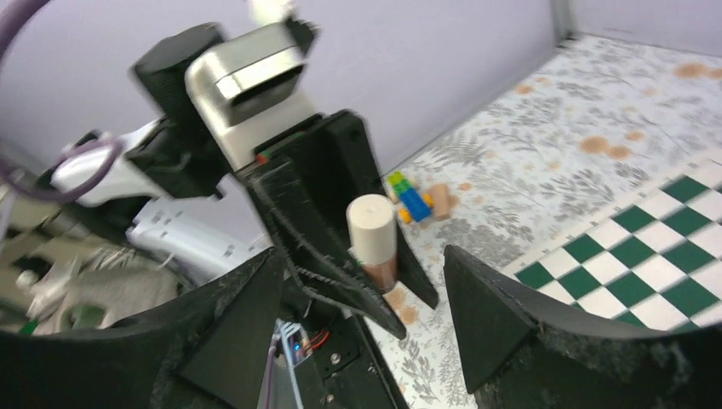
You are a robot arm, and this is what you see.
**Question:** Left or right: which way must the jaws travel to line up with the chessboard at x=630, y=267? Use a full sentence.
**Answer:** The chessboard lies to the gripper's right.

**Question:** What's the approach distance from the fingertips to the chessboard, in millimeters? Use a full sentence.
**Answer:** To be level with the chessboard, the gripper must still advance 148 mm.

